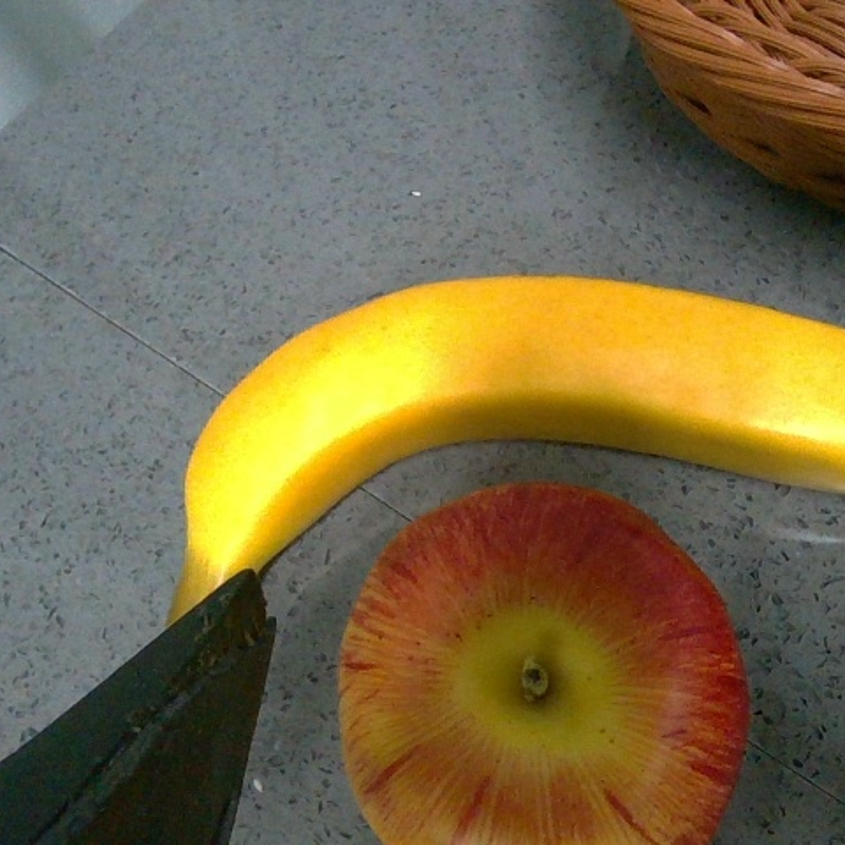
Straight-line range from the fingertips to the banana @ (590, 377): 6 centimetres.
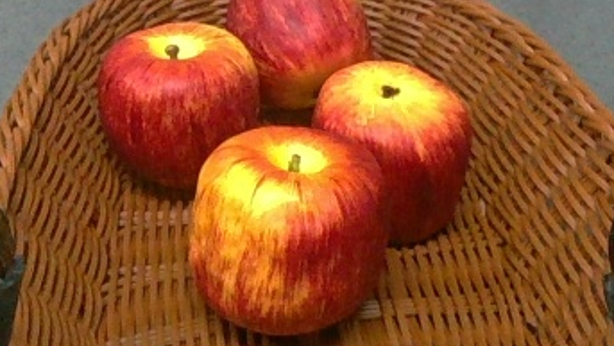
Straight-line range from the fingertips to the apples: 13 centimetres.
